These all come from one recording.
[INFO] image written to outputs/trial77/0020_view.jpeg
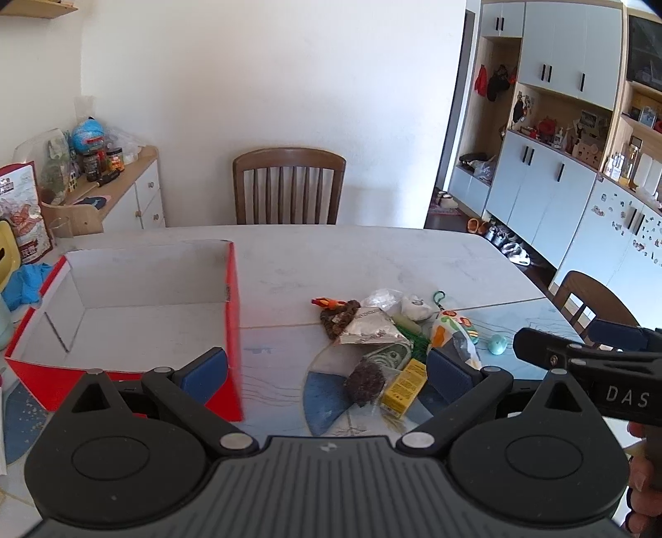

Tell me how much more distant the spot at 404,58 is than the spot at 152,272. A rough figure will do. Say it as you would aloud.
Sixty-five centimetres

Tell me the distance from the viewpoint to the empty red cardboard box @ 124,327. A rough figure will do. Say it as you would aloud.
Thirty-nine centimetres

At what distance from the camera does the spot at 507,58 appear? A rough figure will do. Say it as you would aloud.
Two hundred fourteen centimetres

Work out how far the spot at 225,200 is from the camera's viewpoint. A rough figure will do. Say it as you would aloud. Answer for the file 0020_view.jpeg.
One hundred twenty-six centimetres

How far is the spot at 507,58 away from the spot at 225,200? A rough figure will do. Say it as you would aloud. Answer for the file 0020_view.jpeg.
Three hundred five centimetres

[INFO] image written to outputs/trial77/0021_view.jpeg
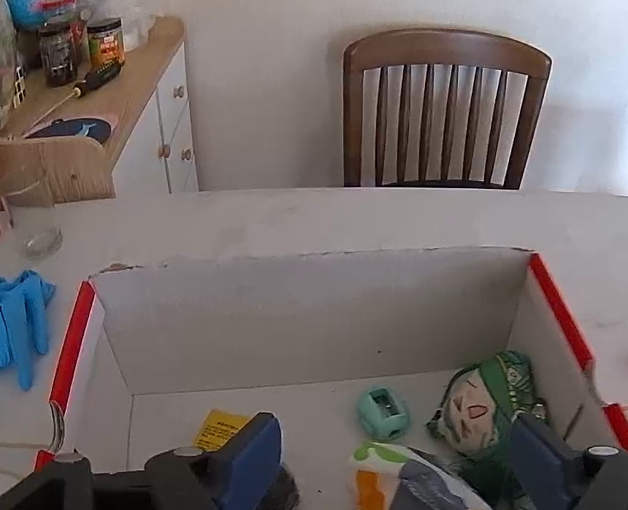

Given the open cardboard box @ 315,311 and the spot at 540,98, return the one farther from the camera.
The spot at 540,98

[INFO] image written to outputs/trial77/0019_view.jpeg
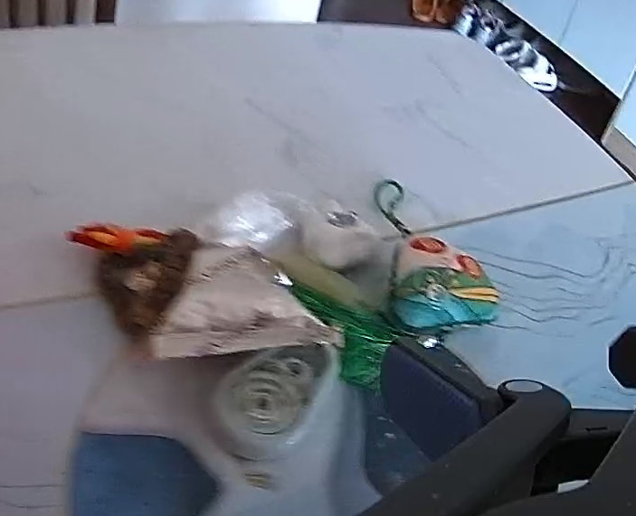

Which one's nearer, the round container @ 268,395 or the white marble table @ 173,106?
The round container

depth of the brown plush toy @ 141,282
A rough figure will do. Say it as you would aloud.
Thirty-six centimetres

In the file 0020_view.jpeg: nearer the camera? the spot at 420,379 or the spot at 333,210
The spot at 420,379

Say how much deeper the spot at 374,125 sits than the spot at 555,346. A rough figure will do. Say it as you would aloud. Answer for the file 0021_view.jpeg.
Eighty-six centimetres

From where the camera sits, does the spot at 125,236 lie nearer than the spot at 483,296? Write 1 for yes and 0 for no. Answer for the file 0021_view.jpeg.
0

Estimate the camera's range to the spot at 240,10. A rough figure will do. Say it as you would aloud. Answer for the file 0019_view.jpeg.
One hundred forty-one centimetres

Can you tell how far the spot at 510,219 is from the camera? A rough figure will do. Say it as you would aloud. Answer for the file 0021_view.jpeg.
Fifty-four centimetres

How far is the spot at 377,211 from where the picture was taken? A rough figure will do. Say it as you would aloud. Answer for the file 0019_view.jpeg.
Forty-eight centimetres

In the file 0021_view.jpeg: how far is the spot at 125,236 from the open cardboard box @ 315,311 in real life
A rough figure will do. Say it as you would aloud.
Twenty-seven centimetres

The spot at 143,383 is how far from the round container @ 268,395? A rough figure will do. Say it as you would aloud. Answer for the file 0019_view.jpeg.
Six centimetres

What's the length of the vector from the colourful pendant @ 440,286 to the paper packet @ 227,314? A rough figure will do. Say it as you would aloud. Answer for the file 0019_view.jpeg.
Thirteen centimetres

